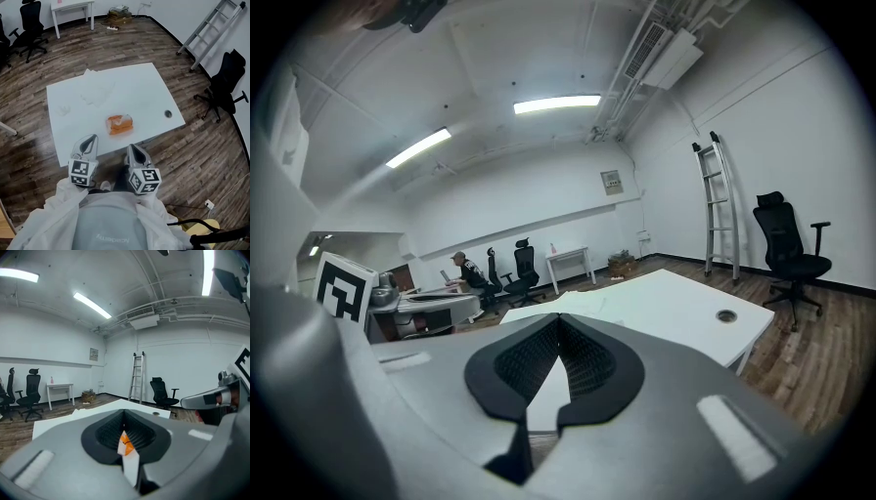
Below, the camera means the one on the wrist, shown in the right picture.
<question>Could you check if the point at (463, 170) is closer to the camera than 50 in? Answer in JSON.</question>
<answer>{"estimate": false}</answer>
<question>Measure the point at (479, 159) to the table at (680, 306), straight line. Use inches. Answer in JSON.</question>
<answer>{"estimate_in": 133.8}</answer>
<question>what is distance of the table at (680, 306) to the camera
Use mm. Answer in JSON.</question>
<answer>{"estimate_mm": 363}</answer>
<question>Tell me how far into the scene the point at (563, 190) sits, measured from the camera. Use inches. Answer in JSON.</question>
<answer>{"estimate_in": 105.8}</answer>
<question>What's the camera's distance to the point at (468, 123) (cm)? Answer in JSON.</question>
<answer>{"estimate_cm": 162.2}</answer>
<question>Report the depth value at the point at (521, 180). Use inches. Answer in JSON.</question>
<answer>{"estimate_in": 102.4}</answer>
